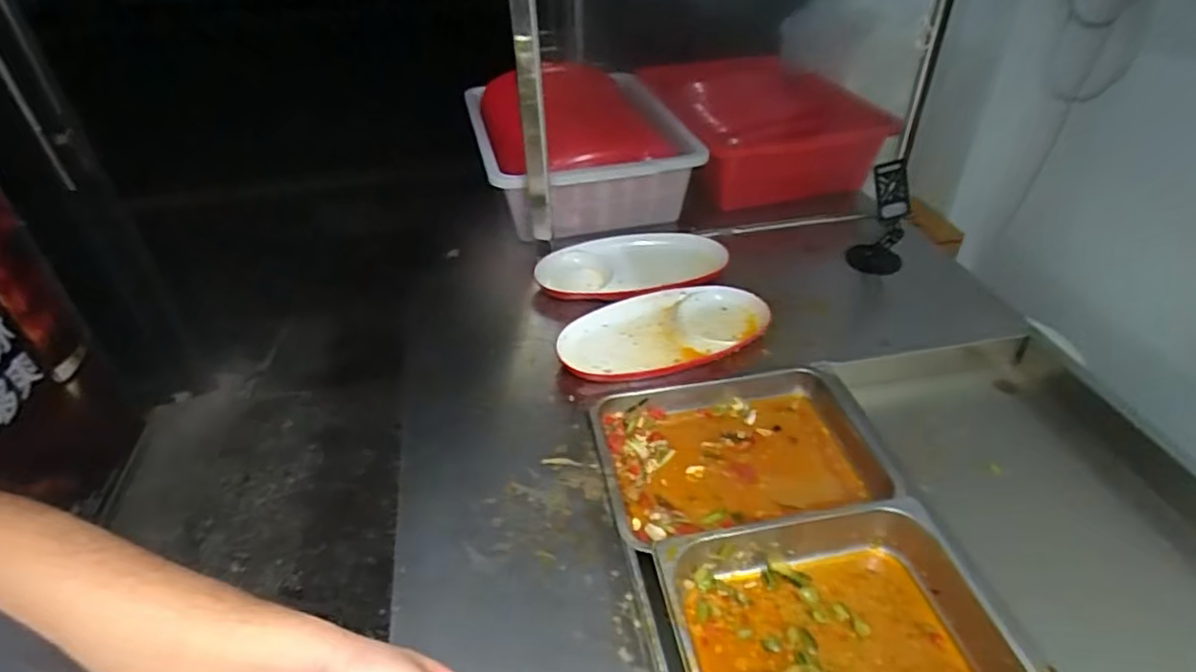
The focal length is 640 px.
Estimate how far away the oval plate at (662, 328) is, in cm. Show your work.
Edges: (556, 355), (770, 308)
True size ≈ 33.6 cm
Size in pixels = √((770 - 556)² + (355 - 308)²) = 219 px
Distance = focal length × true size / size in pixels = 640 × 33.6 / 219 = 98.2 cm
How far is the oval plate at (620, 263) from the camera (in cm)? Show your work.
Edges: (534, 279), (729, 252)
True size ≈ 34.2 cm
Size in pixels = √((729 - 534)² + (279 - 252)²) = 197 px
Distance = focal length × true size / size in pixels = 640 × 34.2 / 197 = 111.1 cm
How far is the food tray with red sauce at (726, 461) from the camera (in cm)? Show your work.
Edges: (610, 506), (874, 449)
True size ≈ 34.9 cm
Size in pixels = √((874 - 610)² + (506 - 449)²) = 270 px
Distance = focal length × true size / size in pixels = 640 × 34.9 / 270 = 82.7 cm
